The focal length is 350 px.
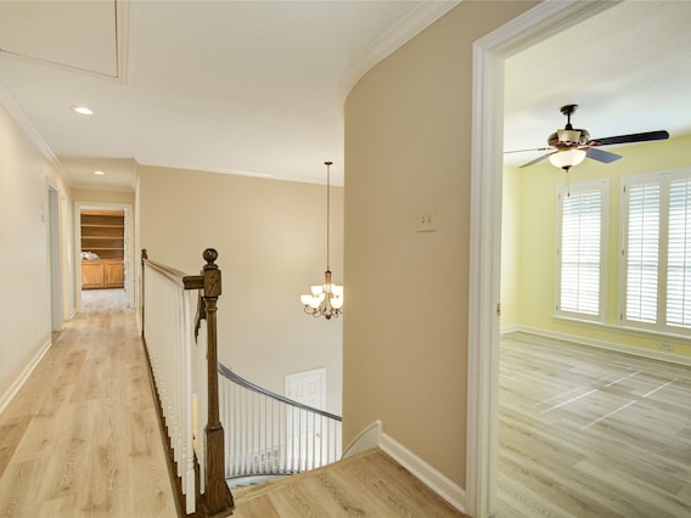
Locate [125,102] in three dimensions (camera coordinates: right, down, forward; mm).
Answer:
(-1799, -1279, 2882)

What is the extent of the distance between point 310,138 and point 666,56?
9.43ft

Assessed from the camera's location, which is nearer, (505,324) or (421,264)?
(421,264)

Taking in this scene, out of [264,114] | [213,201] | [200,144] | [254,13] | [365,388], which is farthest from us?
[213,201]

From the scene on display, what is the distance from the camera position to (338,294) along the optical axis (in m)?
4.33

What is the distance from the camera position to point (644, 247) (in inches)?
165

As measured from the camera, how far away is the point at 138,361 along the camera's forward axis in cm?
361

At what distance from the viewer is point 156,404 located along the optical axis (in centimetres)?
256

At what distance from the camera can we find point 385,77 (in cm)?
216

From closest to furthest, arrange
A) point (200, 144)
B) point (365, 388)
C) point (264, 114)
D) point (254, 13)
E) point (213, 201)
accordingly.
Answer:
point (254, 13) < point (365, 388) < point (264, 114) < point (200, 144) < point (213, 201)

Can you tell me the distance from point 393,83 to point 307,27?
570mm

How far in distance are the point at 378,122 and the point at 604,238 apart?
3.92 meters

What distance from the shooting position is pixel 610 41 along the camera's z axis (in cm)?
218

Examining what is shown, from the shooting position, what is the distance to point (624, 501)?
5.75 feet

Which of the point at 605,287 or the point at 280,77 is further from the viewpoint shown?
the point at 605,287

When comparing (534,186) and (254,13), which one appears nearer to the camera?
(254,13)

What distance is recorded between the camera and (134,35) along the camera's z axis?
6.63ft

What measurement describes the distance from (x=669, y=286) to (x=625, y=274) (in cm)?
43

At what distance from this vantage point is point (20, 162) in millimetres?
3213

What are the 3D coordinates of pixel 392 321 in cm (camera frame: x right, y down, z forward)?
(28, 37, 210)

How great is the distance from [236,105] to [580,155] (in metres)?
2.98

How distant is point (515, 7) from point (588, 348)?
4567 millimetres

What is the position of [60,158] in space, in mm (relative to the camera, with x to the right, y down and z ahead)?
(-3753, -1319, 4621)
